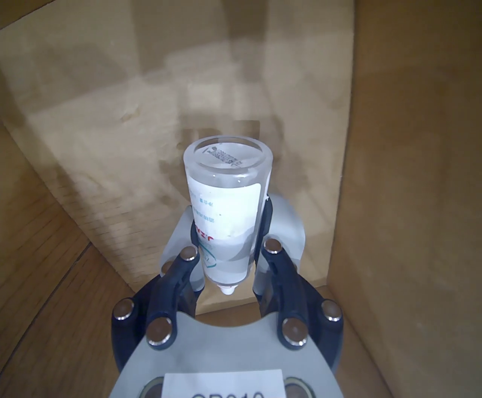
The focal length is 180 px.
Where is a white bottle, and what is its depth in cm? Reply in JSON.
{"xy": [228, 172], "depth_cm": 7.1}
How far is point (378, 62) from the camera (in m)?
0.093
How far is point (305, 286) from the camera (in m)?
0.078
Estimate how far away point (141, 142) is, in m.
0.123
